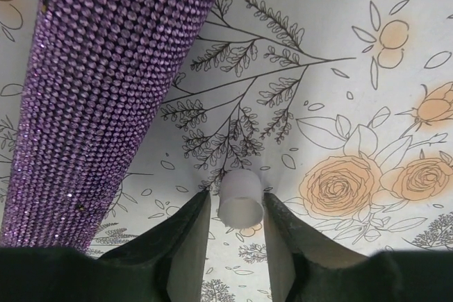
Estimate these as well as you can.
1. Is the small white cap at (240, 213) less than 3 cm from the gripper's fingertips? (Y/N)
Y
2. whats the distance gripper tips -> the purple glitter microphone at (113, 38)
9.5 cm
